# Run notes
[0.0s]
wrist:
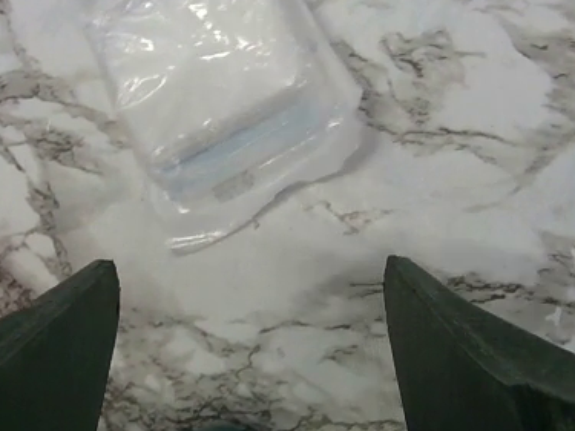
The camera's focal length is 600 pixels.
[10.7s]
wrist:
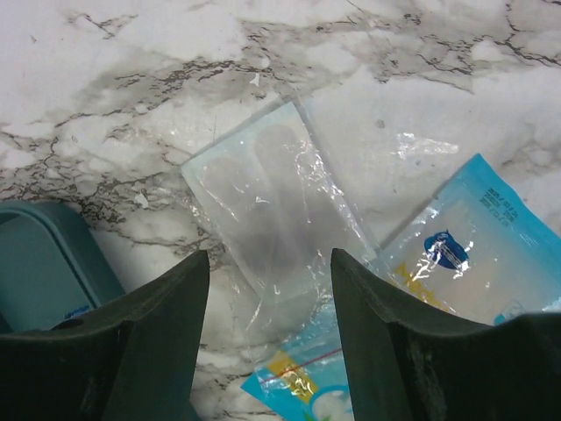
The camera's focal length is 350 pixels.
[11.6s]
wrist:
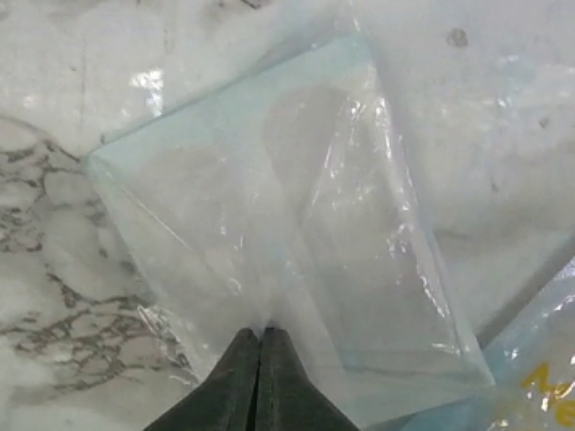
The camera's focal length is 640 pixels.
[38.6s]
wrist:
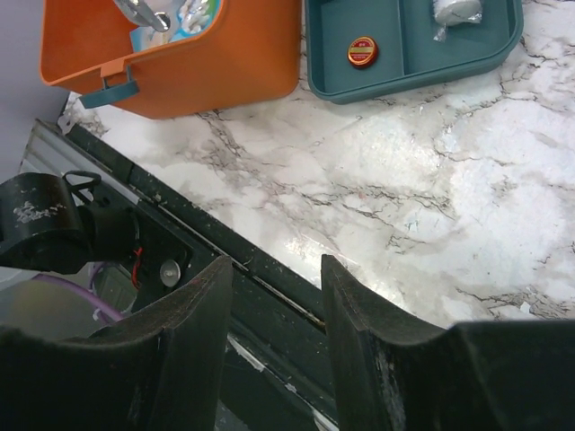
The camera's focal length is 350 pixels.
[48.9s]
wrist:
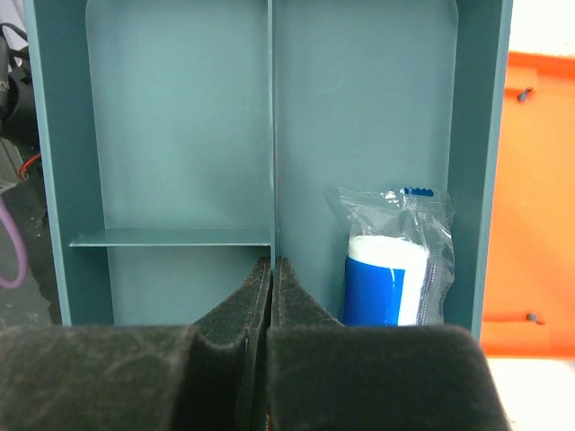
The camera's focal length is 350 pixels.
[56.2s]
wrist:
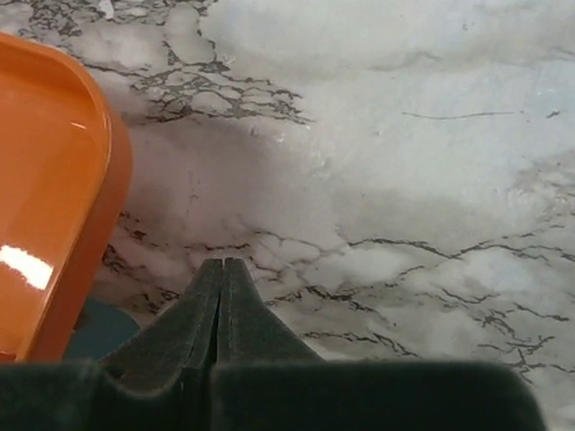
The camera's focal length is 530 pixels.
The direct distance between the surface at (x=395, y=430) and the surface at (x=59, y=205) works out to 13 centimetres.
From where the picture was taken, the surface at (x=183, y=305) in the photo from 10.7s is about 11 centimetres away.
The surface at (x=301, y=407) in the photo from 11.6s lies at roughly 9 centimetres from the camera.
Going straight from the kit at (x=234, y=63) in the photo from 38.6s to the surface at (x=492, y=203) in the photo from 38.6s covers 22 centimetres.
